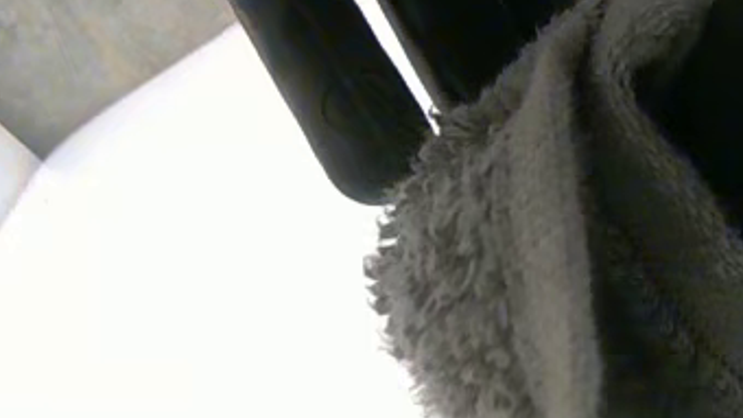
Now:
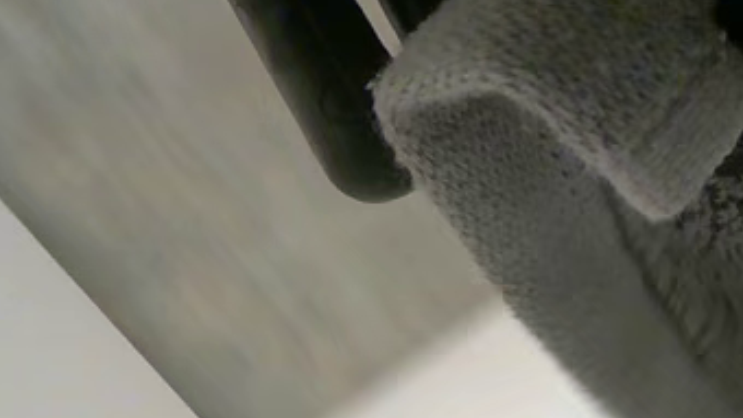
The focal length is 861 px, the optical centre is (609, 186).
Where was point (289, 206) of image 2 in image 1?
out of view
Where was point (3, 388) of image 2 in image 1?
out of view
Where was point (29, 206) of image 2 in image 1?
out of view
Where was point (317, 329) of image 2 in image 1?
[94, 7]
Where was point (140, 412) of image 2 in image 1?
out of view
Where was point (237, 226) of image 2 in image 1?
out of view
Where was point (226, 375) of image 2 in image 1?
out of view
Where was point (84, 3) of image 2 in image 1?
out of view
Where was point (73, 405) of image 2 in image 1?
out of view
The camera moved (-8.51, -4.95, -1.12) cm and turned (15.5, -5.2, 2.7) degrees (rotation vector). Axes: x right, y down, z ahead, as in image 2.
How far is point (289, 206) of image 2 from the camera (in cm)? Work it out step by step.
Match in image 1: out of view, so can't triangulate
Estimated depth ≈ 62.1 cm
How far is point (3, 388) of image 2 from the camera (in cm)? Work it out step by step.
Match in image 1: out of view, so can't triangulate
Estimated depth ≈ 46.0 cm
